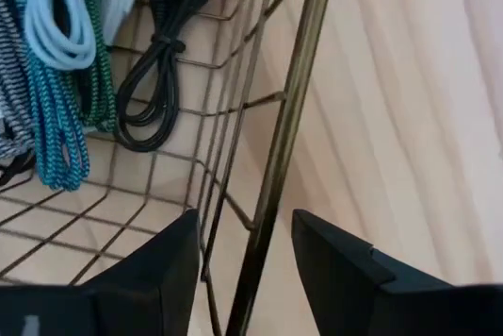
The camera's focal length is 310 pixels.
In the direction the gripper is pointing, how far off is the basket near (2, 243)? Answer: 0.077 m
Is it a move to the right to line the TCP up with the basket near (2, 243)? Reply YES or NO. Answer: NO
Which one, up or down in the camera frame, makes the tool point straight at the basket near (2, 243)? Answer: down
